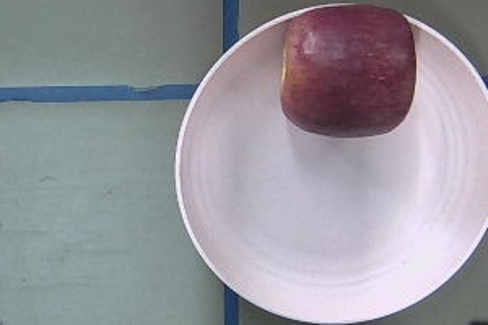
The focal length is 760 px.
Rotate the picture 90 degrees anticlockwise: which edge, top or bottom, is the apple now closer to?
Top.
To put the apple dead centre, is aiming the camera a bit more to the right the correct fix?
Yes.
